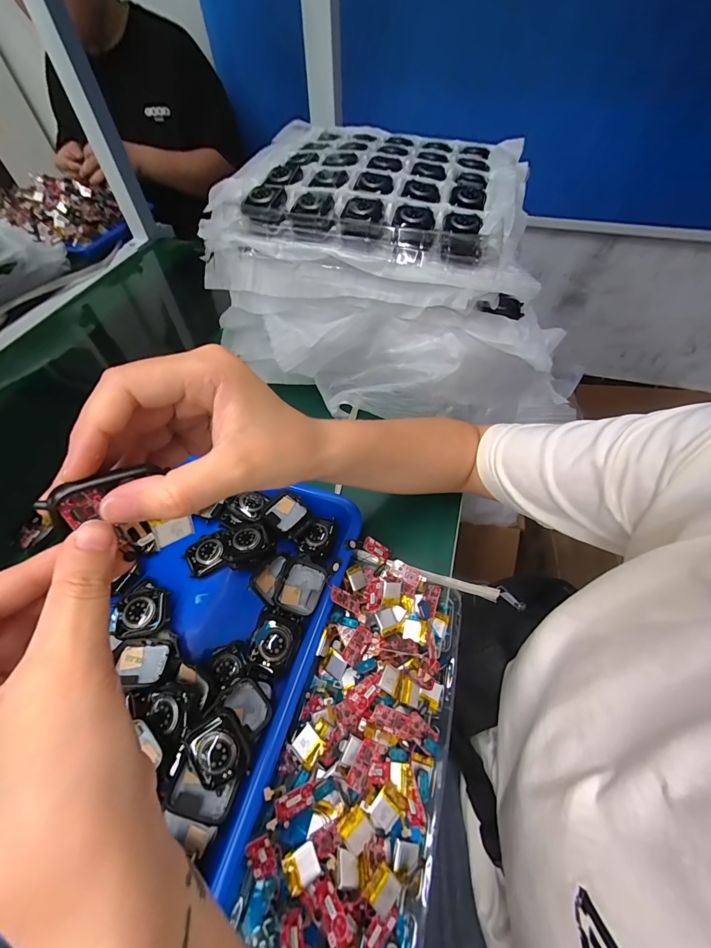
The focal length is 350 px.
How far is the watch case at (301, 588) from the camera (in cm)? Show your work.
Edges: (311, 563), (291, 613)
Real size ≈ 4.6 cm
Size in pixels = √((311 − 291)² + (613 − 563)²) = 54 px
Distance from the camera = focal length × real size / size in pixels = 350 × 4.6 / 54 = 29.8 cm
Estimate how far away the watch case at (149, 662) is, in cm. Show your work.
Edges: (115, 657), (175, 656)
Real size ≈ 4.7 cm
Size in pixels = √((175 − 115)² + (657 − 656)²) = 60 px
Distance from the camera = focal length × real size / size in pixels = 350 × 4.7 / 60 = 27.4 cm
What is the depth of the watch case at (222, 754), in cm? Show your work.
Edges: (204, 722), (237, 780)
Real size ≈ 4.5 cm
Size in pixels = √((237 − 204)² + (780 − 722)²) = 67 px
Distance from the camera = focal length × real size / size in pixels = 350 × 4.5 / 67 = 23.5 cm
